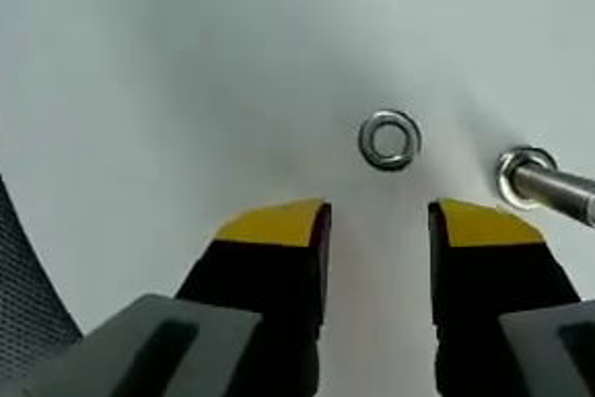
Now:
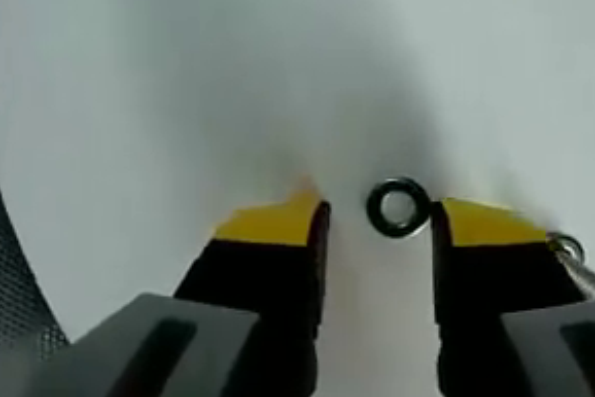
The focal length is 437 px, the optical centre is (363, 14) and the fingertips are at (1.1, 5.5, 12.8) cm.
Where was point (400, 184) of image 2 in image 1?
[392, 119]
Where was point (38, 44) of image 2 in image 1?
[35, 47]
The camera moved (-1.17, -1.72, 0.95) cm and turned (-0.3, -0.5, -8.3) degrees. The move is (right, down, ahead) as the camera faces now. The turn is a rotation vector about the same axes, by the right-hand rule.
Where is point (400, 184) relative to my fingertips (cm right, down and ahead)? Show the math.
Match in image 1: (392, 119)
Lens distortion: too large to triangulate
Depth ≈ 12.5 cm
Right of the camera ≈ 1.1 cm
Down from the camera ≈ 5.2 cm
From the fingertips = (right, down, depth) − fingertips = (1.1, 5.2, 12.5) − (1.1, 5.5, 12.8) = (0.0, -0.3, -0.3) cm
Is that point where the fingertips would close? yes
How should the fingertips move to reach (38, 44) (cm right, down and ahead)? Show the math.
Match in image 1: (35, 47)
Lens distortion: too large to triangulate
Depth ≈ 13.6 cm
Right of the camera ≈ -12.8 cm
Down from the camera ≈ 1.2 cm
From the fingertips = (right, down, depth) − fingertips = (-12.8, 1.2, 13.6) − (1.1, 5.5, 12.8) = (-13.9, -4.3, 0.8) cm
Is that point where the fingertips would close? no
